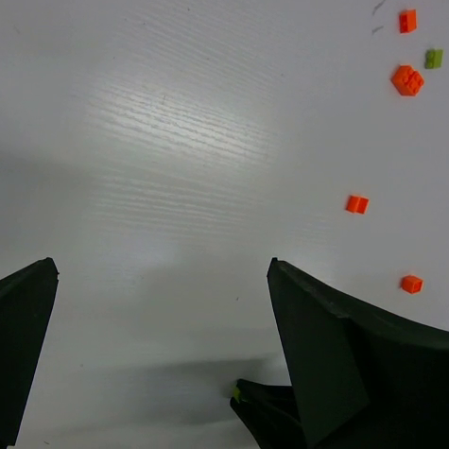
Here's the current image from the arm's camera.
With a gradient filter shading the lower part of the frame, which of the orange brick at (x=412, y=284) or the green lego at (x=435, y=54) receives heavier shading?
Answer:
the orange brick
Scanning the image from right to left, would you reach the orange brick at (x=412, y=284) after or before the gripper?
Answer:
before
